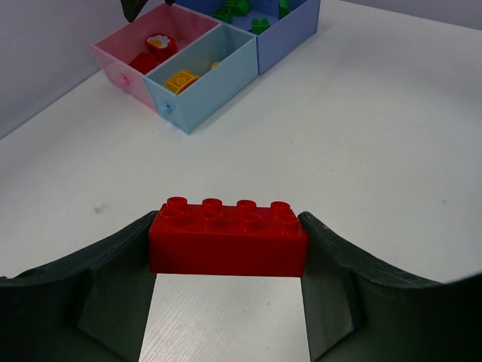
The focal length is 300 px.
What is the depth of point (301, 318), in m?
0.28
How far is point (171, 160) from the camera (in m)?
0.42
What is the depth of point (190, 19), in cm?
51.2
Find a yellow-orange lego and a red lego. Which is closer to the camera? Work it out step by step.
Yellow-orange lego: at (184, 78), depth ≈ 45.4 cm
Red lego: at (212, 237), depth ≈ 11.3 cm
Depths: 11.3 < 45.4
Closer: red lego
